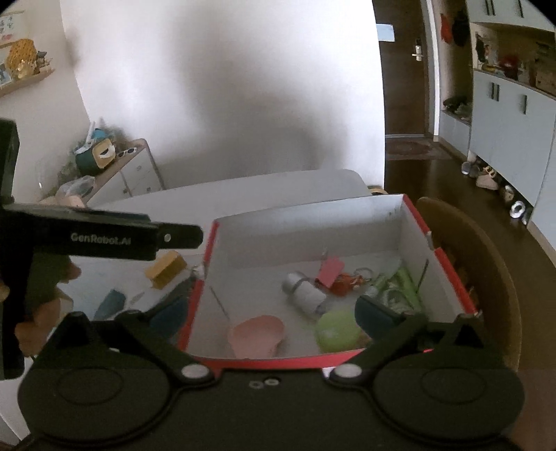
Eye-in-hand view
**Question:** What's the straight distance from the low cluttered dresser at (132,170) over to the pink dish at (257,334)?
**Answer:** ~1108 millimetres

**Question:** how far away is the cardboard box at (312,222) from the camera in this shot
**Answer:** ~353 millimetres

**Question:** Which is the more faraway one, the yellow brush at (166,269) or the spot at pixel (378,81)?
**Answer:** the spot at pixel (378,81)

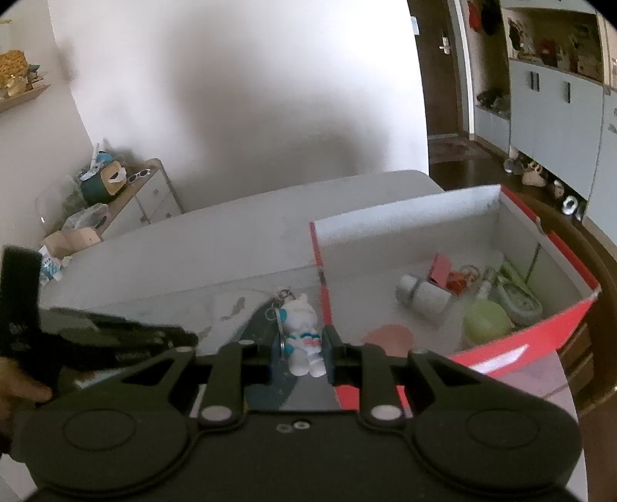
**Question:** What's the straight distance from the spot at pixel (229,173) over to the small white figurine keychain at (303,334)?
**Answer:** ~1234 millimetres

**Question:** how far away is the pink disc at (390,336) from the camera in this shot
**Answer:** ~283 millimetres

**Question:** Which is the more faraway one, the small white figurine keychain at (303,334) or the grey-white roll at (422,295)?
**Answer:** the grey-white roll

